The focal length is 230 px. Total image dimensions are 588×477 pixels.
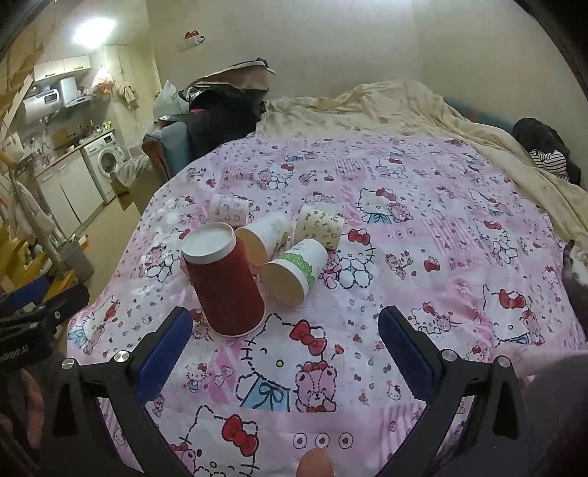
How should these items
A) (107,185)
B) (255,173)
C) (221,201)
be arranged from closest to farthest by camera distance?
1. (221,201)
2. (255,173)
3. (107,185)

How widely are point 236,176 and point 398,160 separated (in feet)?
1.60

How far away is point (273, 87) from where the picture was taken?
53.28 inches

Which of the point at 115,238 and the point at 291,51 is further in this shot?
the point at 115,238

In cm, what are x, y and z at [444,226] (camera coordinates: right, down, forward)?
(30.6, -3.4, 35.6)

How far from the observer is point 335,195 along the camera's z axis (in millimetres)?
500

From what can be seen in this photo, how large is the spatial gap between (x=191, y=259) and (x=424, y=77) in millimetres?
1931

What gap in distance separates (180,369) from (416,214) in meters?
0.48

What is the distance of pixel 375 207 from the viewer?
44.4 centimetres

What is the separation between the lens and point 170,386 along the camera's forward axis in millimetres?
194

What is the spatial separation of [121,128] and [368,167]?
3.07 m

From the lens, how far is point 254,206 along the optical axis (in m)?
0.50

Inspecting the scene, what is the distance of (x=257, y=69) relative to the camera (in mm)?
952

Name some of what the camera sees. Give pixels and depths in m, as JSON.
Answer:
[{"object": "red cup", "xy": [224, 282], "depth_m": 0.222}, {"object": "tablecloth", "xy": [422, 257], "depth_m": 0.322}]

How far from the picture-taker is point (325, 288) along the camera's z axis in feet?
1.03

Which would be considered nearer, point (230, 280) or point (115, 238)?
point (230, 280)

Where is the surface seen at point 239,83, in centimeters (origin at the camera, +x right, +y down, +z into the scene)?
(-26.0, -90.5, 102.5)

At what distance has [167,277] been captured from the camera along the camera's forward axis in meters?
0.35
